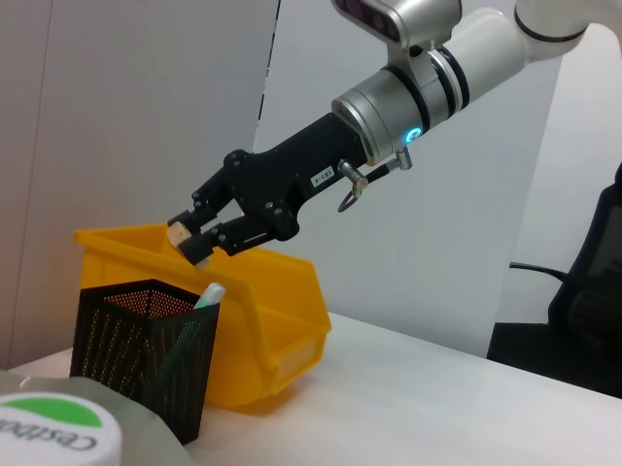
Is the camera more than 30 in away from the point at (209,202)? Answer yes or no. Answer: No.
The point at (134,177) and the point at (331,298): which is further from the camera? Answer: point at (331,298)
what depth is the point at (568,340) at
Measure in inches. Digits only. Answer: 83
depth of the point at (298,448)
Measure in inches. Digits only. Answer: 19
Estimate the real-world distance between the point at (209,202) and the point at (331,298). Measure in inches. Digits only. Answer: 19
